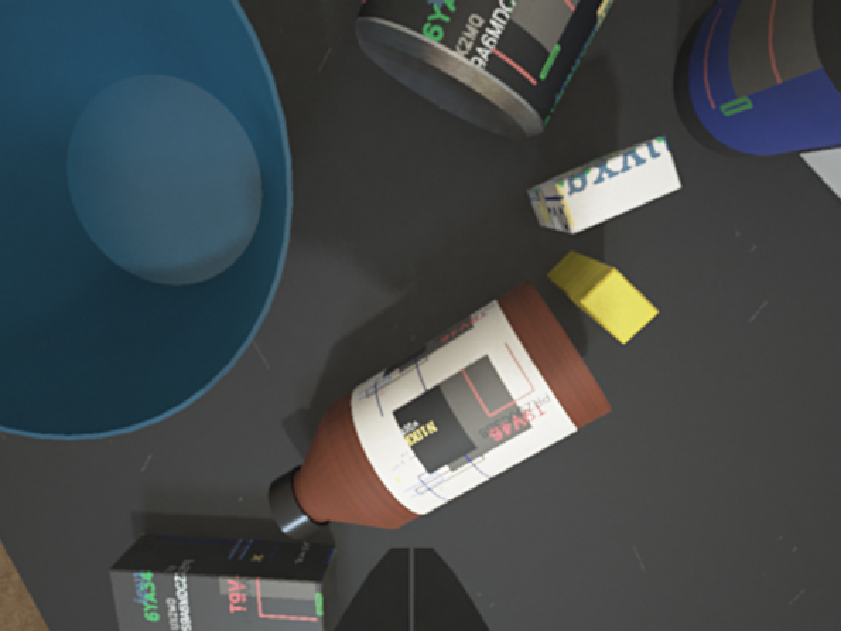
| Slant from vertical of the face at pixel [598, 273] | 1 deg |
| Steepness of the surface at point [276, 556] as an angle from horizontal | 90 deg |
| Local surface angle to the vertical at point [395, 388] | 31 deg |
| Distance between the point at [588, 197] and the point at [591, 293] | 1.2 in |
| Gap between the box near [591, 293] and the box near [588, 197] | 0.6 in |
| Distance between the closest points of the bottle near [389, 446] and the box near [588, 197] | 0.9 in |
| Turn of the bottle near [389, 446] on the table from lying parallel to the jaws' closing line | 34 deg |
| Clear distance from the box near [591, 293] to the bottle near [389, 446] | 0.4 in |
